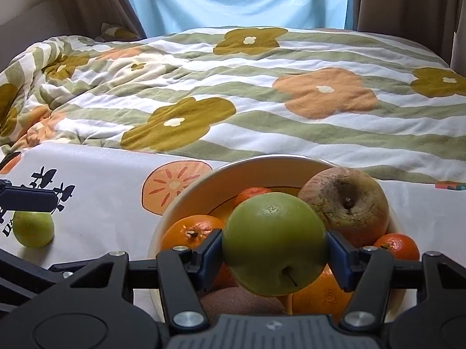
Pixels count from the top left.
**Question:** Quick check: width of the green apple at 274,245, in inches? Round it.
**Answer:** 2 inches

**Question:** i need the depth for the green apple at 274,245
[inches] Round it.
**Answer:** 4 inches

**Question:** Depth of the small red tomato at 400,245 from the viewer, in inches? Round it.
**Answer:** 7 inches

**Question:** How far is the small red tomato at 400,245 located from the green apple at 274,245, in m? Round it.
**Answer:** 0.10 meters

